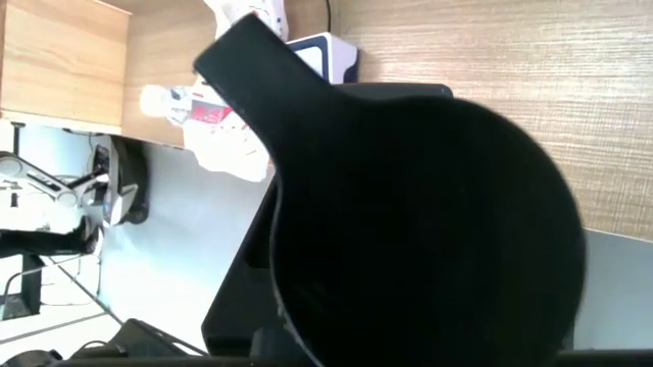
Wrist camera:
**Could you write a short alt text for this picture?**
A large black rounded object with a flat handle-like strip blocks much of the view of a wood-grain desk and a pale floor.

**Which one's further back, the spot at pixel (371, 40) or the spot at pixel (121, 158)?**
the spot at pixel (121, 158)

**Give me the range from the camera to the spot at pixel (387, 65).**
17.2 inches

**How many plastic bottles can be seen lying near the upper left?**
There appears to be one bottle, with a white cap.

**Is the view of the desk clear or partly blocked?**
It is partly blocked by a big dark shape close to the camera.

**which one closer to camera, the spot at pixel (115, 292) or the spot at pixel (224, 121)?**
the spot at pixel (224, 121)

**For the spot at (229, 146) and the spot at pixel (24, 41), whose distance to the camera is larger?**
the spot at pixel (24, 41)

